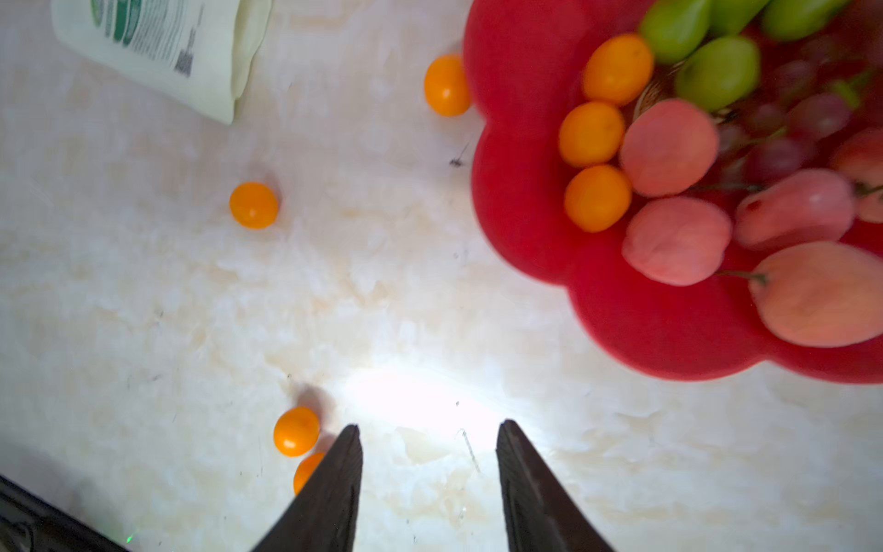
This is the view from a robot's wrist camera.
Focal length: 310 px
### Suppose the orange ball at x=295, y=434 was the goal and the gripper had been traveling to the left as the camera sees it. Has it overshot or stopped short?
stopped short

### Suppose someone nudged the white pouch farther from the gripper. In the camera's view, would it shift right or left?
left

